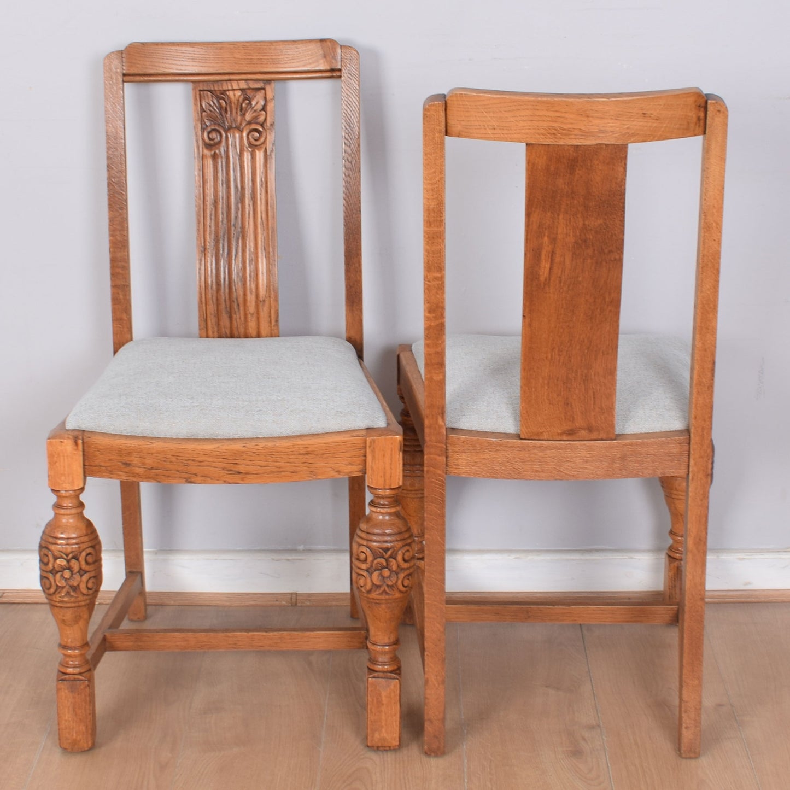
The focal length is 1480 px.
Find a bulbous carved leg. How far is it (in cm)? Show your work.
Position in the image: (72, 612)
Edges: (67, 491), (76, 749)
Apparent size = √((76 − 67)² + (749 − 491)²) = 258 px
Actual size ≈ 35.8 cm
Distance from the camera = focal length × actual size / apparent size = 1480 × 35.8 / 258 = 205.4 cm
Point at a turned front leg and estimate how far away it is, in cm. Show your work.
Position in the image: (383, 607)
Edges: (383, 488), (383, 747)
Apparent size = 747 − 488 = 259 px
Actual size ≈ 35.9 cm
Distance from the camera = focal length × actual size / apparent size = 1480 × 35.9 / 259 = 205.1 cm
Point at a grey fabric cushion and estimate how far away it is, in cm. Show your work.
Position in the image: (229, 390)
Edges: (77, 404), (369, 387)
Apparent size = √((369 − 77)² + (404 − 387)²) = 292 px
Actual size ≈ 40.4 cm
Distance from the camera = focal length × actual size / apparent size = 1480 × 40.4 / 292 = 204.8 cm
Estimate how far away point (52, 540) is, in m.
2.027
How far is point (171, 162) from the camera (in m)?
2.404
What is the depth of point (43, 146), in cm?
238.8
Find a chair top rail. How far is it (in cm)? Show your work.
Position in the image: (577, 116)
Edges: (449, 116), (704, 116)
Apparent size = 704 − 449 = 255 px
Actual size ≈ 32.2 cm
Distance from the camera = focal length × actual size / apparent size = 1480 × 32.2 / 255 = 186.9 cm
